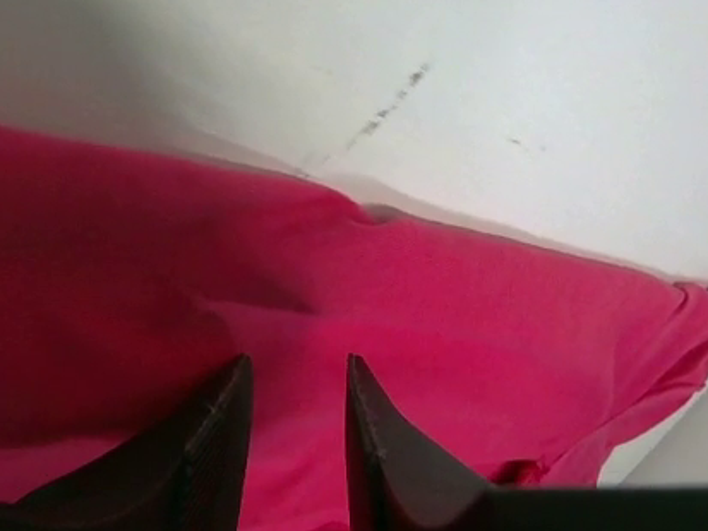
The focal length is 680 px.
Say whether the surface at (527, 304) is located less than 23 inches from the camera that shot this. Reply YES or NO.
YES.
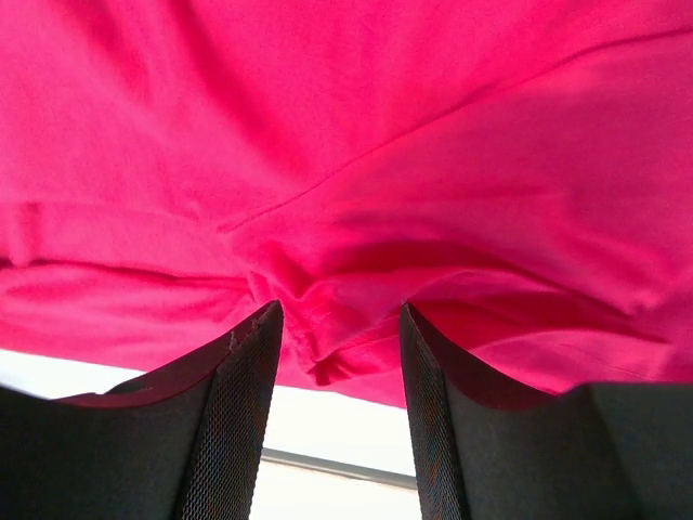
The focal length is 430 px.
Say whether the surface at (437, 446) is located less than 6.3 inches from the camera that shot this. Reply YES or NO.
YES.
